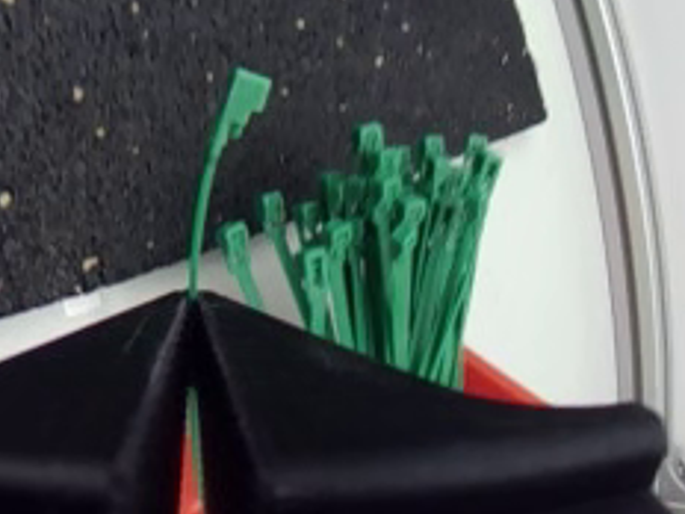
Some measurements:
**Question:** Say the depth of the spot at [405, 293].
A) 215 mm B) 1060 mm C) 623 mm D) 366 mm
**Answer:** A

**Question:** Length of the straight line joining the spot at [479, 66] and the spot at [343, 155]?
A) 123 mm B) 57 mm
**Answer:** A

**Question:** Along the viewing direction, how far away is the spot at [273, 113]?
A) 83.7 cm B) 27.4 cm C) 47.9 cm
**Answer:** B

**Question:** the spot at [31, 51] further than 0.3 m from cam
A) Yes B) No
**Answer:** B

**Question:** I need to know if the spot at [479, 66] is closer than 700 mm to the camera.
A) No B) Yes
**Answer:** B

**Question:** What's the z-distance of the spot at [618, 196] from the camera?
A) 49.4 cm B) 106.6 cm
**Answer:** A

